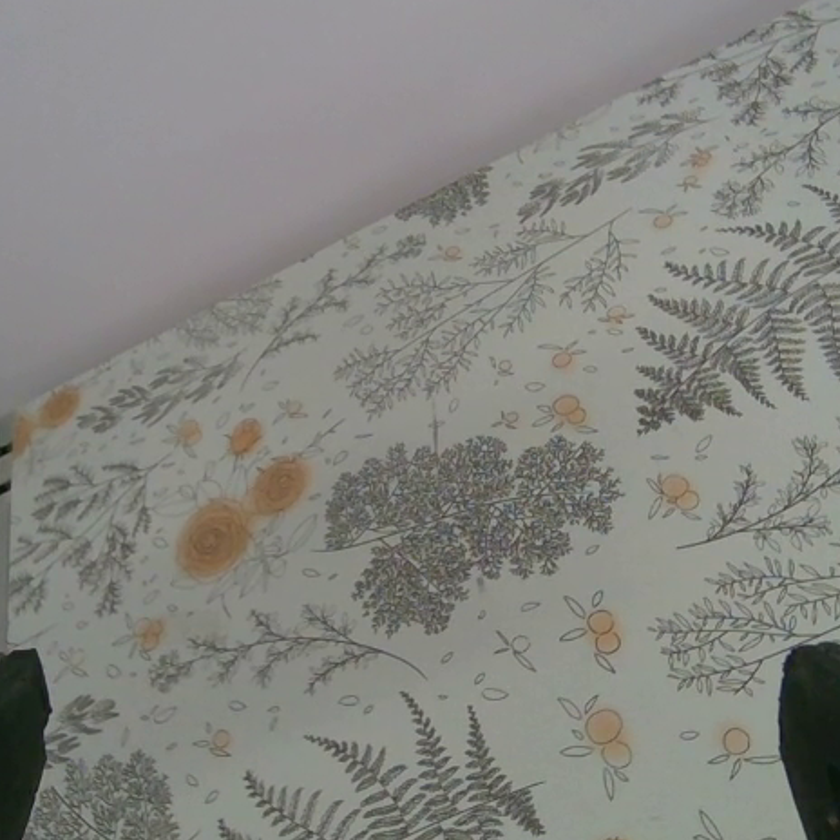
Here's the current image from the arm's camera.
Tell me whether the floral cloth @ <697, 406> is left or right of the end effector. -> Right.
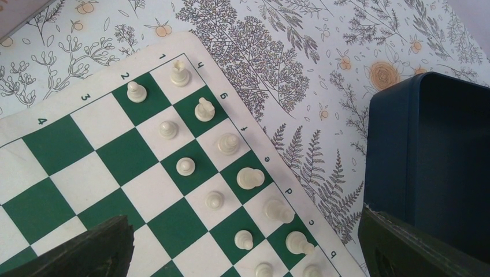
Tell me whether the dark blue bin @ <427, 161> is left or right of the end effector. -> Right.
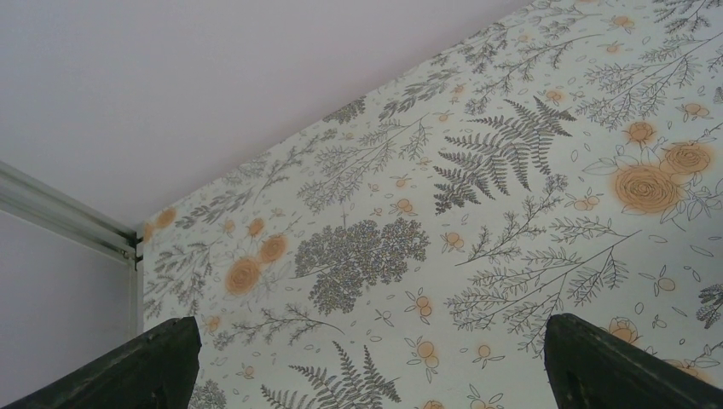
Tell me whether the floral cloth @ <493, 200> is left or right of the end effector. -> Right.
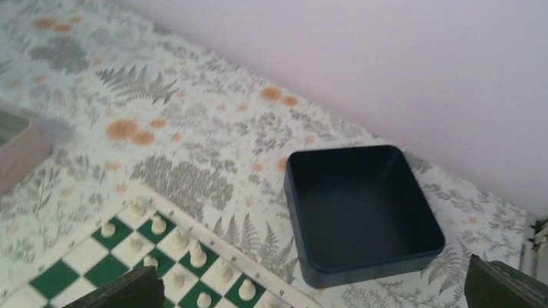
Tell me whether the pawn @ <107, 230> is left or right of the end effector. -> Left.
